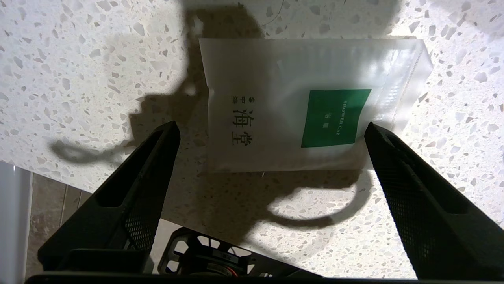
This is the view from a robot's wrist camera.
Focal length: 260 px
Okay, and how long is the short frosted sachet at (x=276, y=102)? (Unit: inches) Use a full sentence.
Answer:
The longest visible dimension of the short frosted sachet at (x=276, y=102) is 3.8 in.
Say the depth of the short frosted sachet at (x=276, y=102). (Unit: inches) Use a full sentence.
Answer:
From the viewpoint of this photo, the short frosted sachet at (x=276, y=102) is 4.7 in away.
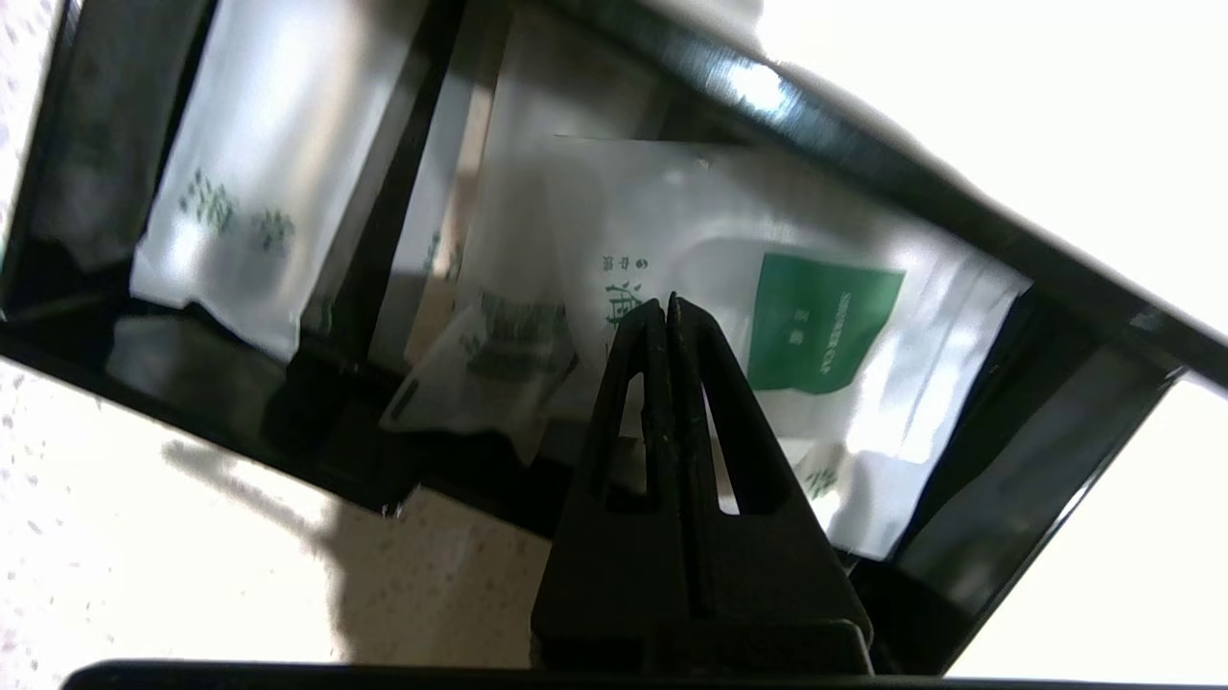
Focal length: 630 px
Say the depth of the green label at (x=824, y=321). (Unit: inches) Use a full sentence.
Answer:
From the viewpoint of this photo, the green label at (x=824, y=321) is 5.4 in away.
